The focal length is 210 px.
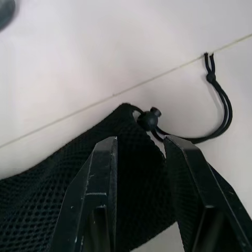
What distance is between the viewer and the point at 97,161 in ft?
0.23

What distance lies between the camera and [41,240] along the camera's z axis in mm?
97

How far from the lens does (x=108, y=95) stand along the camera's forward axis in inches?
7.58

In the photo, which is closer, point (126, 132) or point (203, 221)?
point (203, 221)

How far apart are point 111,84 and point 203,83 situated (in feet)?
0.27

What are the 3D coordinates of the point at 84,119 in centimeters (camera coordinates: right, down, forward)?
(-3.8, -0.6, 18.6)

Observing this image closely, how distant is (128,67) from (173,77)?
0.146 feet

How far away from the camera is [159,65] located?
19.9 cm

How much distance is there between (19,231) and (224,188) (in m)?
0.10

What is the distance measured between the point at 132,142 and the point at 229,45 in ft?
0.51

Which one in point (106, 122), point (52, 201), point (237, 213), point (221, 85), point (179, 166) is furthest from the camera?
point (221, 85)

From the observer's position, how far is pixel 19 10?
11.10 inches

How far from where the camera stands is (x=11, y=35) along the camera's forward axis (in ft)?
0.86

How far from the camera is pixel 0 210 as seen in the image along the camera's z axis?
11.3cm

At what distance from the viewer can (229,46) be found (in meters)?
0.20

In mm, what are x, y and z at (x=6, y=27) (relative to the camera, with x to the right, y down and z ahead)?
(-160, -132, 270)

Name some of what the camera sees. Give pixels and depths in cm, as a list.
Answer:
- drawstring pouch (31,204): 10.5 cm
